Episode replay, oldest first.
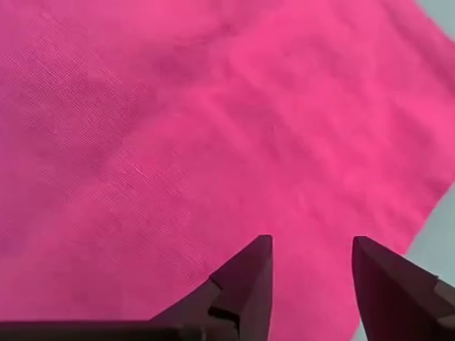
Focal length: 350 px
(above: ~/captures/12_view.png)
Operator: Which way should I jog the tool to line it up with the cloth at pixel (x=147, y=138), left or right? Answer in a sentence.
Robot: Aligning the TCP with the cloth at pixel (x=147, y=138) requires a shift to the left.
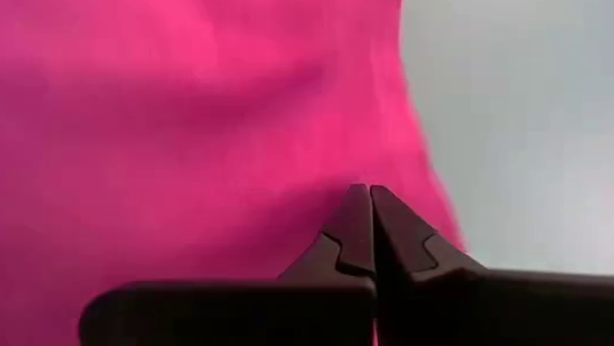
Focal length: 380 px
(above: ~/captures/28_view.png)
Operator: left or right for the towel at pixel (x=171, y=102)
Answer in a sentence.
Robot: The side of the gripper that the towel at pixel (x=171, y=102) is on is the left.
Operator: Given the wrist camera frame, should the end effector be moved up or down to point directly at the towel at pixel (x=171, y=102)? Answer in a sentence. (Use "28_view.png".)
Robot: To point straight at the towel at pixel (x=171, y=102), the robot's hand shifts in its camera picture up.
